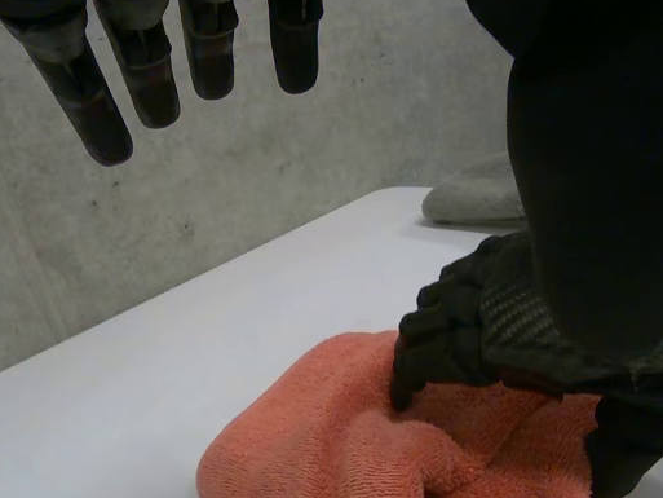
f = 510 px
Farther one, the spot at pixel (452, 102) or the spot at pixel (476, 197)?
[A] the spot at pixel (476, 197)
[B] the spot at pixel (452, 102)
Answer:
B
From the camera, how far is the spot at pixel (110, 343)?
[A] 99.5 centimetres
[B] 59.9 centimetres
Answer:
B
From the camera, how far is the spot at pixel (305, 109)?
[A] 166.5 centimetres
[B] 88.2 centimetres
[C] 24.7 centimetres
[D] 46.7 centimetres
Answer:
B
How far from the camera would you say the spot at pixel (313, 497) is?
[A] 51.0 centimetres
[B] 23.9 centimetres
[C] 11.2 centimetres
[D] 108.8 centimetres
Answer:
B
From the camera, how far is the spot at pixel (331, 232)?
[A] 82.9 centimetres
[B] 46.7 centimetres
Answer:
A
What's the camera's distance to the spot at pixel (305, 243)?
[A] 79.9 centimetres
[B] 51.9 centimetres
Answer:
A
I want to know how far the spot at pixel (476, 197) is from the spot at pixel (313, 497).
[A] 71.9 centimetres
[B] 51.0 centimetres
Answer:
B
